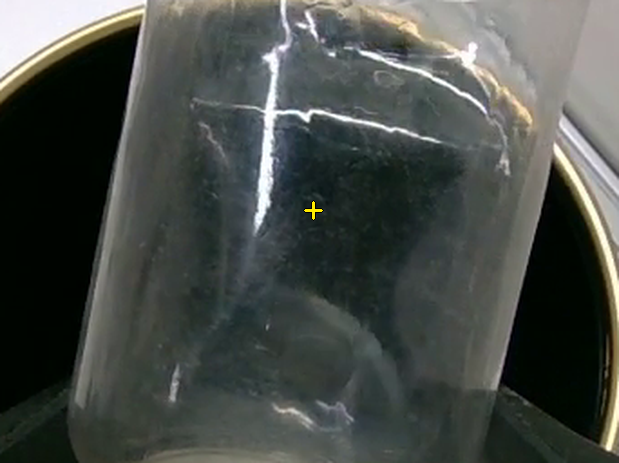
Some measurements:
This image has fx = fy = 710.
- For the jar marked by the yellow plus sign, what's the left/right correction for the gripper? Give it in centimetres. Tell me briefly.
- Should be 0.6 centimeters right.
